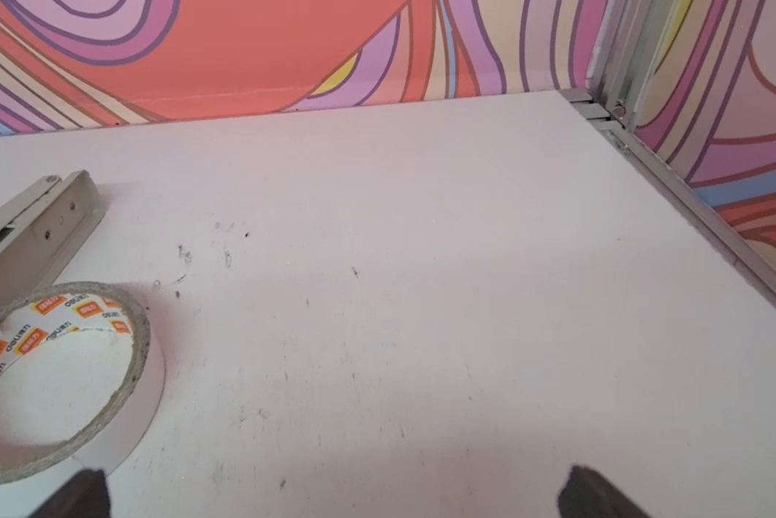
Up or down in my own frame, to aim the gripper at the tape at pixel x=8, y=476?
Down

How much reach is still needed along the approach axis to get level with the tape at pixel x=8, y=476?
2.1 in

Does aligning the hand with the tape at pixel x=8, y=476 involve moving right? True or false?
False

